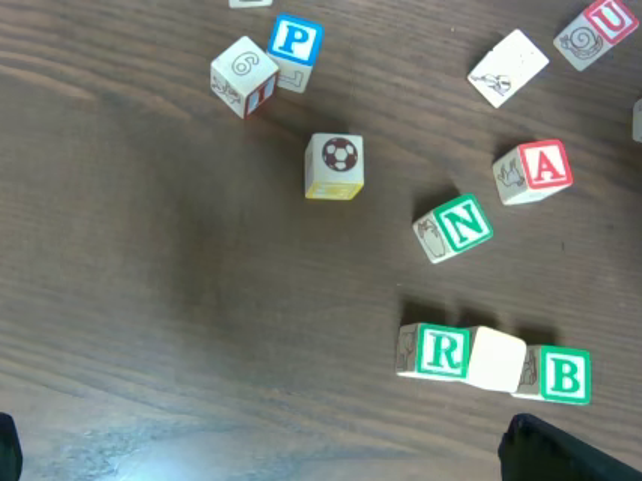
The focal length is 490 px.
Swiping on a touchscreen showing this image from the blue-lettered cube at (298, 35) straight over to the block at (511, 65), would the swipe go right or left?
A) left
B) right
B
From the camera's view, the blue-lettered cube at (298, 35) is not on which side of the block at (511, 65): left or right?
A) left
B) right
B
